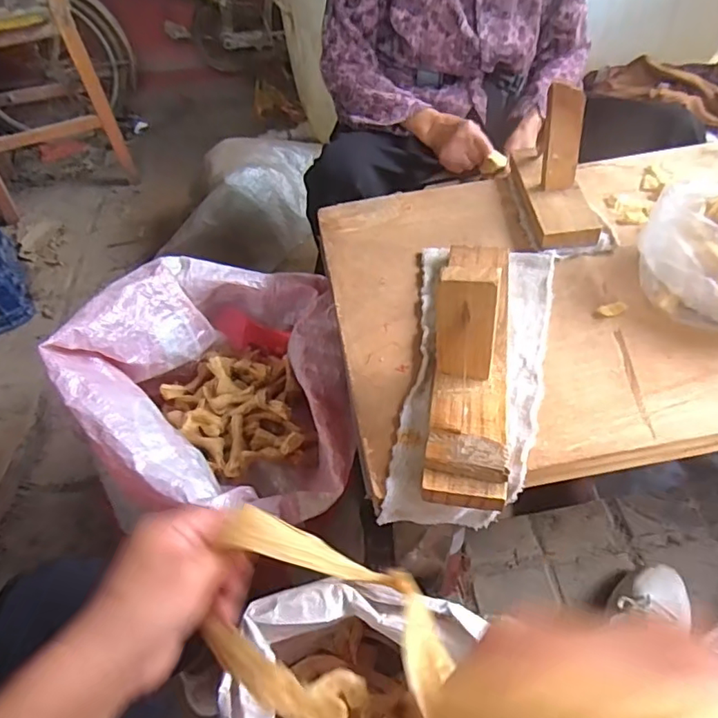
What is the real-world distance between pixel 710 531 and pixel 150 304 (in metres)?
0.87

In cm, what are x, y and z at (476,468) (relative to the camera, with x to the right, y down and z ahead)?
(8.3, 7.7, 38.3)

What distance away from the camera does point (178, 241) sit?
122.0 centimetres

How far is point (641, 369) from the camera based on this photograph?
471mm

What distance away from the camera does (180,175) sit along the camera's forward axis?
1.69 meters

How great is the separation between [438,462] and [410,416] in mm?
67

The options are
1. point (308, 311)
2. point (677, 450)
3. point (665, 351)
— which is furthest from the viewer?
point (308, 311)

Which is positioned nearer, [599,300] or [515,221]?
[599,300]

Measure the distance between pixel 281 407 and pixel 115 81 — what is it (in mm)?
1868

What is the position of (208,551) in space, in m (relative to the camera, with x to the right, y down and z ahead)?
(-0.094, 0.120, 0.340)

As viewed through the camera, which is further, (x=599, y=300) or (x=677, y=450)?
(x=599, y=300)

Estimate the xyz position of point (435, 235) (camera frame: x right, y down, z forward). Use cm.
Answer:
(8.6, -13.8, 61.3)

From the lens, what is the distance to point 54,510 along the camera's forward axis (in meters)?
0.99

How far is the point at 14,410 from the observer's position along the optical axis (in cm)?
110.1

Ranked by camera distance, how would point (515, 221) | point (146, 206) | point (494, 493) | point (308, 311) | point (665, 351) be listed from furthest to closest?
point (146, 206), point (308, 311), point (515, 221), point (665, 351), point (494, 493)

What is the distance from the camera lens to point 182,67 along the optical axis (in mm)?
2007

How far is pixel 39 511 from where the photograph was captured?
98.1cm

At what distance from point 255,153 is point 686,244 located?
1.10 meters

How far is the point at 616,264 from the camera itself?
0.56 metres

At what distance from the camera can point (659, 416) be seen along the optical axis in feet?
1.43

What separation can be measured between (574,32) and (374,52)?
0.33m

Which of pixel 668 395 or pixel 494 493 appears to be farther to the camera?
pixel 668 395

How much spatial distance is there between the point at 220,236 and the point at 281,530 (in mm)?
995
